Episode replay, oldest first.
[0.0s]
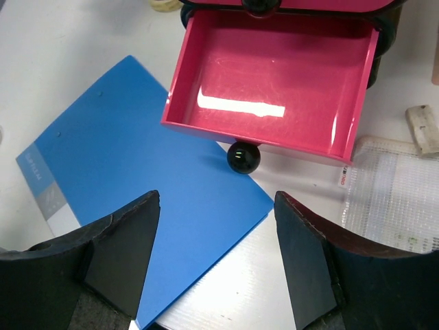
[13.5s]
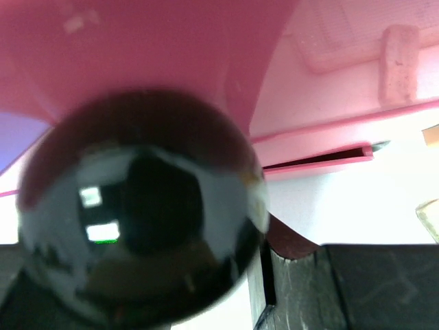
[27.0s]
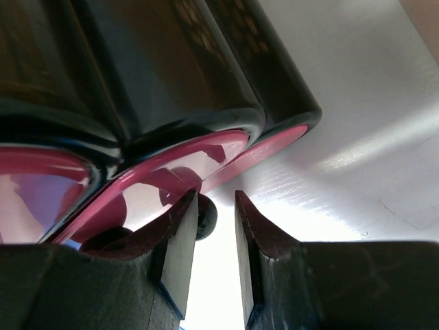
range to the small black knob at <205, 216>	16.6 cm
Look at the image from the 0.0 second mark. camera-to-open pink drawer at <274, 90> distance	25.9 cm
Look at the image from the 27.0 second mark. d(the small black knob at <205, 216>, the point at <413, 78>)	13.0 cm
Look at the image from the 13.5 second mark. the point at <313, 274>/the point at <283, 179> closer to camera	the point at <313, 274>
